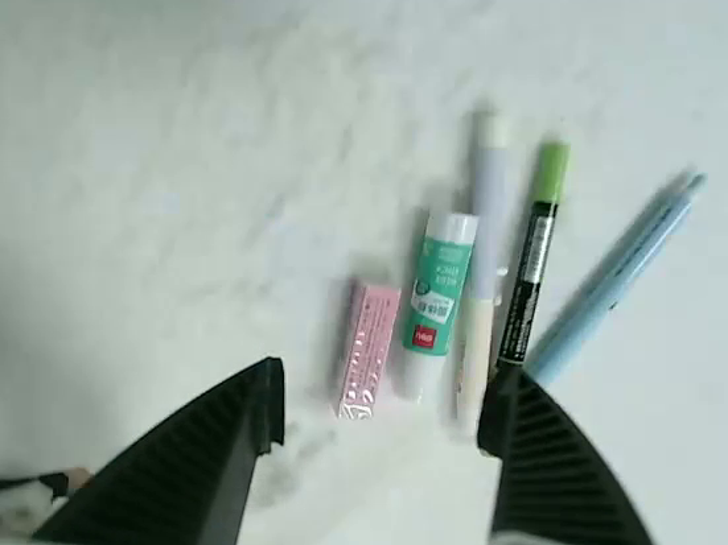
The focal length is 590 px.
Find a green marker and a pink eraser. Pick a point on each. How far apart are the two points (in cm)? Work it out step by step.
Green marker: pixel (534, 252), depth ≈ 26.0 cm
Pink eraser: pixel (366, 349), depth ≈ 25.5 cm
Difference across the image ≈ 8.4 cm
Depth difference = 26.0 - 25.5 = 0.5 cm
Total distance = sqrt(difference across the image^2 + depth difference^2) = sqrt(8.4^2 + 0.5^2) = 8.4 cm
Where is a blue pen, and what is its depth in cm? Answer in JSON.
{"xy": [617, 279], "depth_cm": 27.0}
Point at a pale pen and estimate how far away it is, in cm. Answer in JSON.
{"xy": [485, 232], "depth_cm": 25.8}
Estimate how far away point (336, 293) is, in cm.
25.5
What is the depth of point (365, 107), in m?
0.246
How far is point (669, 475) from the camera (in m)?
0.294
